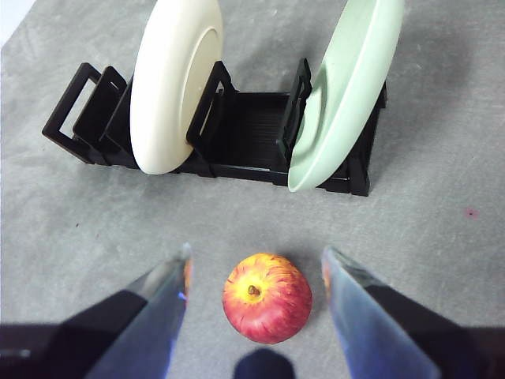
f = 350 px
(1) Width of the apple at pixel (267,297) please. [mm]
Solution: 71 millimetres
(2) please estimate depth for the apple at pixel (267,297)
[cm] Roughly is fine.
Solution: 27 centimetres
